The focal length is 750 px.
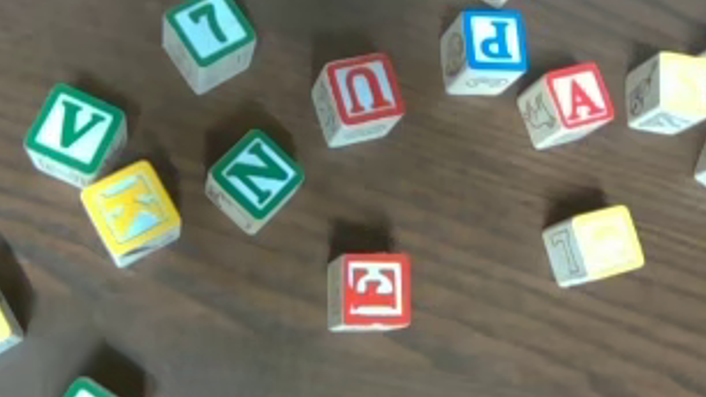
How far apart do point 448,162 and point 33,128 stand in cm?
18.7

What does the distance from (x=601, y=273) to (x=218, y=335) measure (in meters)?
0.172

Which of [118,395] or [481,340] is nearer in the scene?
[118,395]

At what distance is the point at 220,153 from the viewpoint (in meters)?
0.339

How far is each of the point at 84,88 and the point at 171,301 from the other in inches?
4.02

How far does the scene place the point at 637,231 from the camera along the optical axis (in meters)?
0.382

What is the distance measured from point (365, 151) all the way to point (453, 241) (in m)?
0.059

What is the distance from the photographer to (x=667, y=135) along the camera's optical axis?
15.77 inches

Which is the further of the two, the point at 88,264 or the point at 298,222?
the point at 298,222

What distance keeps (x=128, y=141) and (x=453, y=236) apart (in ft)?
0.509

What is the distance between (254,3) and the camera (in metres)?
0.361

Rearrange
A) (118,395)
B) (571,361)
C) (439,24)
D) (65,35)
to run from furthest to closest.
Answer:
(439,24) > (571,361) > (65,35) > (118,395)

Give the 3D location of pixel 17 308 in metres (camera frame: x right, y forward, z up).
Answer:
(-0.138, 0.303, -0.045)

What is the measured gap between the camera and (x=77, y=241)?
1.033 feet

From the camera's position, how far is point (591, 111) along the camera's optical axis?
0.357 meters

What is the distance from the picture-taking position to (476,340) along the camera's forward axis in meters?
0.348

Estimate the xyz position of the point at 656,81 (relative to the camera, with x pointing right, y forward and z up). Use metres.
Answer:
(0.148, 0.374, 0.057)

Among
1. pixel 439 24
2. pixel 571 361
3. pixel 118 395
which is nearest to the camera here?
pixel 118 395

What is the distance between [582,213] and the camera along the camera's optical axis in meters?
0.377

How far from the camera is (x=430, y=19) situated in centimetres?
38.3

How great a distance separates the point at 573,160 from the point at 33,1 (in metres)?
0.268

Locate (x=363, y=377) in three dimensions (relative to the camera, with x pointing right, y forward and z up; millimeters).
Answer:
(4, 331, -80)

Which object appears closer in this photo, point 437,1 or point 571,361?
point 571,361
